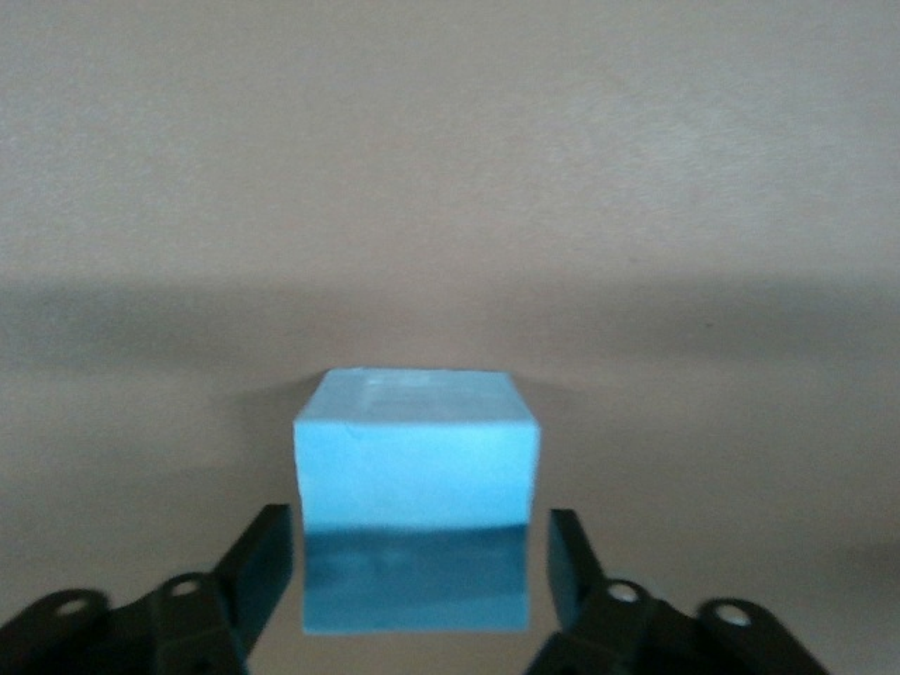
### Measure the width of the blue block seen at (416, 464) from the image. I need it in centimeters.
Around 6.0 cm across.

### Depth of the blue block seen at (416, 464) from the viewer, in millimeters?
About 140 mm from the camera.

